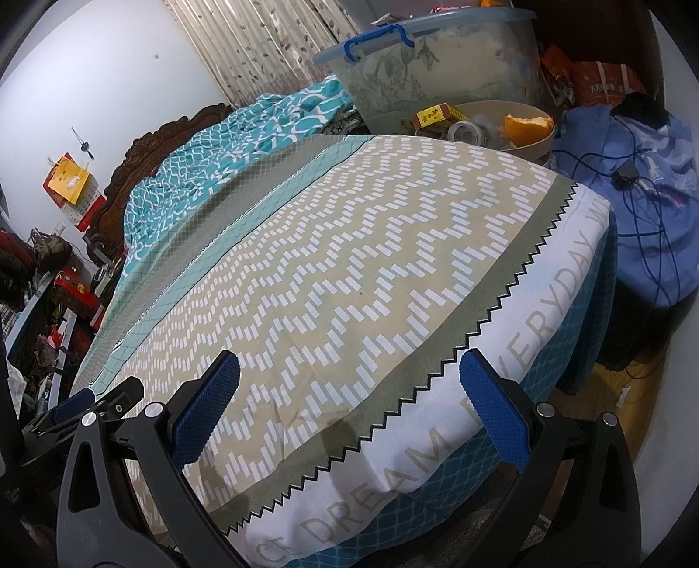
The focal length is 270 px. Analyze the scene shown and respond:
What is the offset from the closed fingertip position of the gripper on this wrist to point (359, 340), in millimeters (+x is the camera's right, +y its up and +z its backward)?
(6, 0, -34)

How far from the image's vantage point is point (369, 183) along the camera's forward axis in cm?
28.1

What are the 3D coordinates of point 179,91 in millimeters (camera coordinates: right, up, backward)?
(-1511, 1702, -1597)

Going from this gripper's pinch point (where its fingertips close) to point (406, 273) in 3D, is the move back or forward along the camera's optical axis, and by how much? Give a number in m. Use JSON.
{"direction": "forward", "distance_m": 0.050}

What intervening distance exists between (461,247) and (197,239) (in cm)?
47.0

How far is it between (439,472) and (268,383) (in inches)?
4.80

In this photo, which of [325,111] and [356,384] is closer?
[356,384]

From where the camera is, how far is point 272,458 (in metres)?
0.13

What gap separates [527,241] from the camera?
150mm

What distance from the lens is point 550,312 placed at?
4.62 inches

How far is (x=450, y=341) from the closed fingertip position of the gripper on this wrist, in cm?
5.5

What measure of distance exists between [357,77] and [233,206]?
0.40 meters

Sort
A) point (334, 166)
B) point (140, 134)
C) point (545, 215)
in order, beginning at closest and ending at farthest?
point (545, 215) < point (334, 166) < point (140, 134)

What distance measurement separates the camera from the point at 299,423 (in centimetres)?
14.1

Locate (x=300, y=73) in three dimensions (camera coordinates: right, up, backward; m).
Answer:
(-0.301, 1.313, -1.310)

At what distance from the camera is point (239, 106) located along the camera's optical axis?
1964 mm

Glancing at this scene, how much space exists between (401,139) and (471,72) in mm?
228

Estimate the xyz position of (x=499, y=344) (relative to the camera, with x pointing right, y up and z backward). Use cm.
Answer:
(7.9, -3.3, -12.2)

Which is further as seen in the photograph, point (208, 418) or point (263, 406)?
point (263, 406)

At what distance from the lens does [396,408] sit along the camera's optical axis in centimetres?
12.6

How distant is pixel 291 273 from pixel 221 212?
0.35 meters

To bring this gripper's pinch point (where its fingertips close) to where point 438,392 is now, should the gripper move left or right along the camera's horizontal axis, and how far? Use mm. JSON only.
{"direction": "right", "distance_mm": 44}

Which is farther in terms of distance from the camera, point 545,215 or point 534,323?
point 545,215

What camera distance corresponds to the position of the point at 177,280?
0.37 meters

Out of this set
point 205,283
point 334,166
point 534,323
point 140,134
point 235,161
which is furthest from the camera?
point 140,134

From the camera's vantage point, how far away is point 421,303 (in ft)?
0.52

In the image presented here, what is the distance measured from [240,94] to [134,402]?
2.54m
